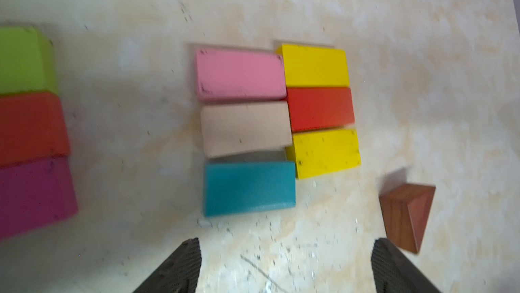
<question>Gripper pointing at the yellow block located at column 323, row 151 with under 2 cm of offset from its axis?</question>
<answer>no</answer>
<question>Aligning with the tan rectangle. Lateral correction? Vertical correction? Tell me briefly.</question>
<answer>Move 2.7 cm to the left and 1.9 cm up.</answer>
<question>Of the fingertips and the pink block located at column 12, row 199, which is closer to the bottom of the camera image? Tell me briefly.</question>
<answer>The fingertips are nearer the bottom of the camera image than the pink block located at column 12, row 199.</answer>
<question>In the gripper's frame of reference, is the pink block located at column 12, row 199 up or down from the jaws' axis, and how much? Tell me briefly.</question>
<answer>Just 1.5 cm up.</answer>
